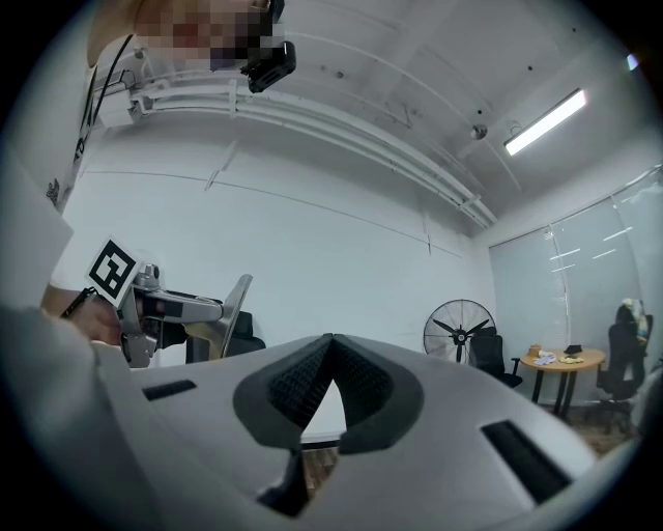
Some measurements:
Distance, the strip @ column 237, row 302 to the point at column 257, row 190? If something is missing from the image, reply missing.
About 1.37 meters, straight-line.
